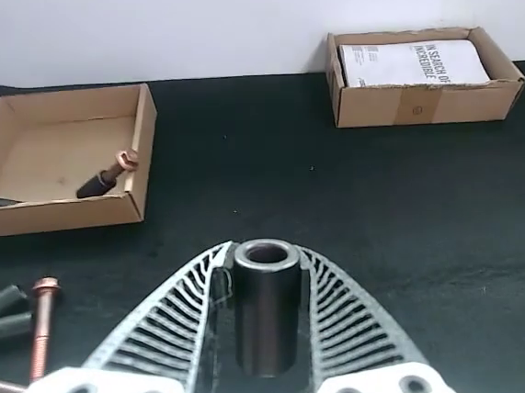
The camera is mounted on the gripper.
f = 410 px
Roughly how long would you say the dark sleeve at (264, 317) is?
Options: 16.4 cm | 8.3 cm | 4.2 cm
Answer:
4.2 cm
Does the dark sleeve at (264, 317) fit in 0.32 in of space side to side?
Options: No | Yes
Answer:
No
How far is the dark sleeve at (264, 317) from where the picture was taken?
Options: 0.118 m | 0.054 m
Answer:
0.118 m
